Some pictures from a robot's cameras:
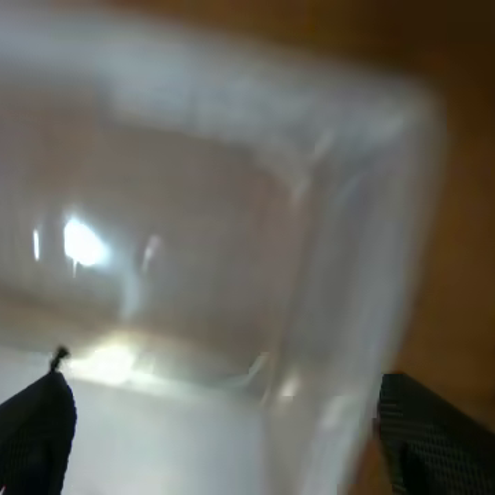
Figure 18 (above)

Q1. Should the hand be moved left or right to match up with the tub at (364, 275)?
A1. Right.

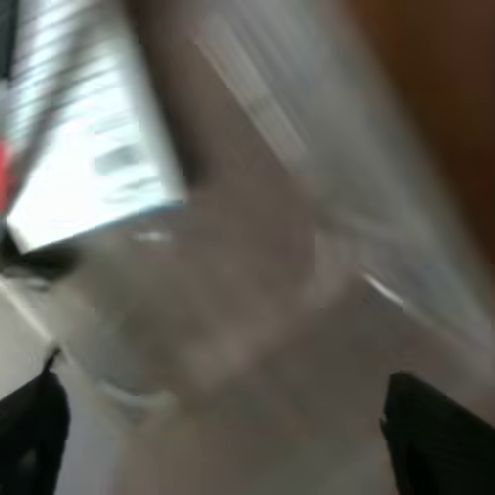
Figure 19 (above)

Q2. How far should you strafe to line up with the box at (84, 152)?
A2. Left 57 mm.

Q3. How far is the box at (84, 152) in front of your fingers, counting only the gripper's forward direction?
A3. 109 mm.

